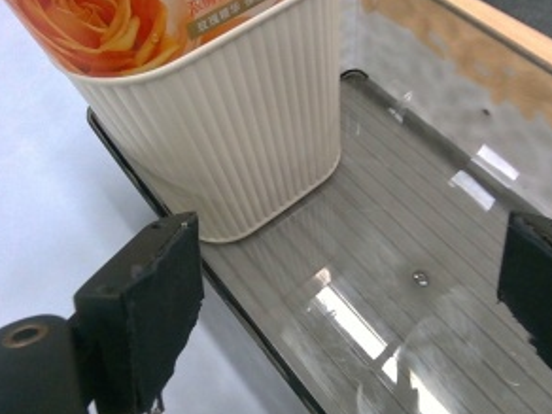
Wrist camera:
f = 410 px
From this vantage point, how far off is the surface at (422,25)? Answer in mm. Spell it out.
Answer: Two hundred millimetres.
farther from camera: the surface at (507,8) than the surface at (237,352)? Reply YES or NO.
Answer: YES.
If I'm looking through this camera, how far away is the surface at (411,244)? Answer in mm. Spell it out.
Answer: Two hundred four millimetres.
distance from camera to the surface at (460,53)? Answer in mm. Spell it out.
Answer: One hundred eighty-nine millimetres.
